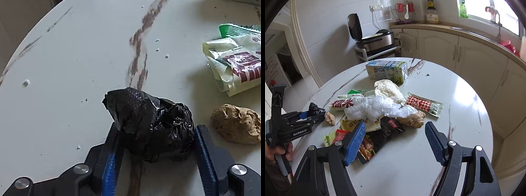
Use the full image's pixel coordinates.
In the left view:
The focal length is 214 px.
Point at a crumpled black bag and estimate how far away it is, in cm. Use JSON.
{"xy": [152, 123], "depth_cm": 10.5}
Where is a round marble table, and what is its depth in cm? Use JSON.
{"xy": [77, 51], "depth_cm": 19.2}
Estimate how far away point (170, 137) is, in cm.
10.4
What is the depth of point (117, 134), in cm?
10.8
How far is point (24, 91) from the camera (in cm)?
16.1
